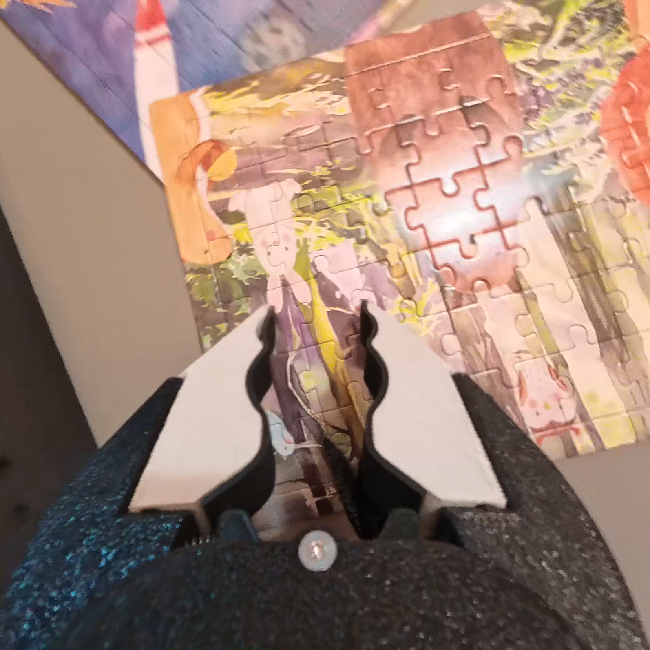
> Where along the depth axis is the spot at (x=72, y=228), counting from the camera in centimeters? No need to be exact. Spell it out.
Seventeen centimetres.
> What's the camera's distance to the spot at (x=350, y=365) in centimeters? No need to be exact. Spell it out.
Fifteen centimetres.
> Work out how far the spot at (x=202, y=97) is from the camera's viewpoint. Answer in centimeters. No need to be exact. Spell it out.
Eighteen centimetres.
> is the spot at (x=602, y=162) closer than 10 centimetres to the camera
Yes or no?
No.
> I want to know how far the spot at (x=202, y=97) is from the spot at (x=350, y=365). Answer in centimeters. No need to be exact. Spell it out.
Sixteen centimetres.
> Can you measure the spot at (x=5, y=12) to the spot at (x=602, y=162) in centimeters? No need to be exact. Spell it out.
Thirty-three centimetres.
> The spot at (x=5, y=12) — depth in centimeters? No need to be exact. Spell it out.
Twenty centimetres.
